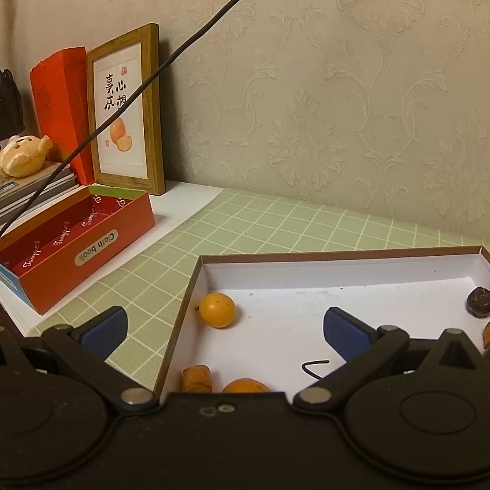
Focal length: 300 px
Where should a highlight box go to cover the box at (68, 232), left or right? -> left
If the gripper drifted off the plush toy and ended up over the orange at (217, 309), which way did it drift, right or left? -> right
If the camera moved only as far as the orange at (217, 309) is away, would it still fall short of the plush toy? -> yes
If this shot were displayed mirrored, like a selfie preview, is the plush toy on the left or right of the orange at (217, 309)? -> right
